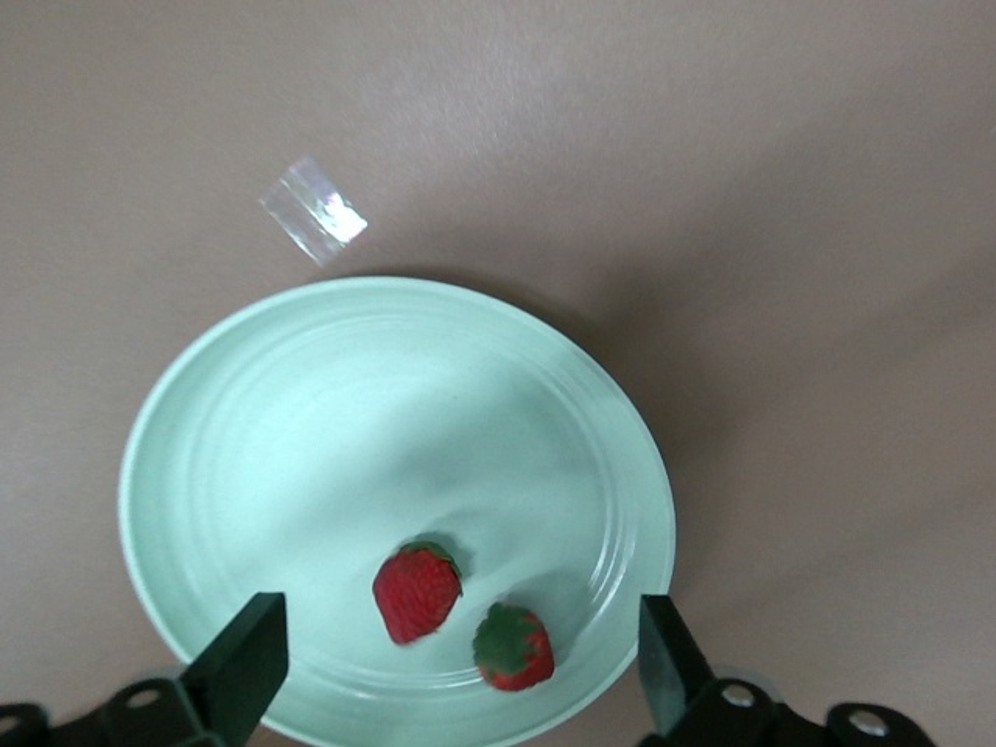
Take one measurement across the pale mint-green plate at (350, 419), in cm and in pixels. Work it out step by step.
Physical span: about 19.4 cm
Edges: (120, 512), (673, 512)
Span in the image = 673 - 120 = 553 px
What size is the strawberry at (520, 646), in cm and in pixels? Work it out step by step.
Physical span: about 3.0 cm
Edges: (473, 646), (550, 646)
Span in the image = 550 - 473 = 77 px
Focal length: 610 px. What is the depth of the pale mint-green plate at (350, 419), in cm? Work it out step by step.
Distance from the camera = focal length * physical span / span in the image = 610 * 19.4 / 553 = 21.4 cm
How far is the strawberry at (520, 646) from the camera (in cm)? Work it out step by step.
Distance from the camera = focal length * physical span / span in the image = 610 * 3.0 / 77 = 23.8 cm
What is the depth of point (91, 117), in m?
0.199
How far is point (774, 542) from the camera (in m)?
0.241
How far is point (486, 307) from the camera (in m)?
0.195
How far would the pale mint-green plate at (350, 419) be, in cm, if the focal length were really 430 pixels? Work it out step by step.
Distance from the camera = focal length * physical span / span in the image = 430 * 19.4 / 553 = 15.1 cm
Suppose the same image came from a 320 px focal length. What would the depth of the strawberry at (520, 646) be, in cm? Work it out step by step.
Distance from the camera = focal length * physical span / span in the image = 320 * 3.0 / 77 = 12.5 cm
